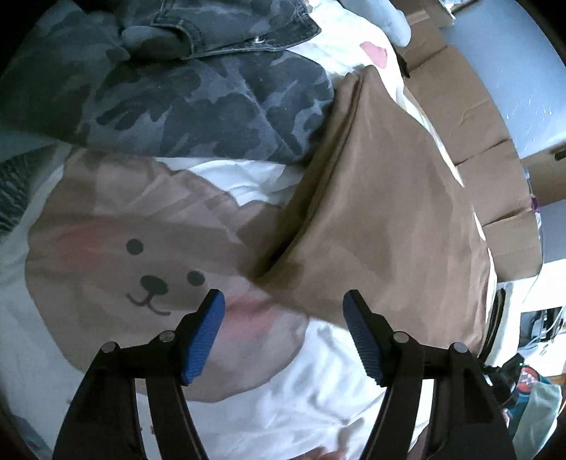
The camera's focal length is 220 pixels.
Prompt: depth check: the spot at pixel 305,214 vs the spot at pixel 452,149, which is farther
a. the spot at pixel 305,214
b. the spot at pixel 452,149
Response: b

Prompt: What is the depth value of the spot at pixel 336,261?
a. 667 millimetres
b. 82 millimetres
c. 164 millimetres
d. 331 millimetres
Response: c

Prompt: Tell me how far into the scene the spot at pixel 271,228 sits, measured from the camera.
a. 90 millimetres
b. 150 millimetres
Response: b

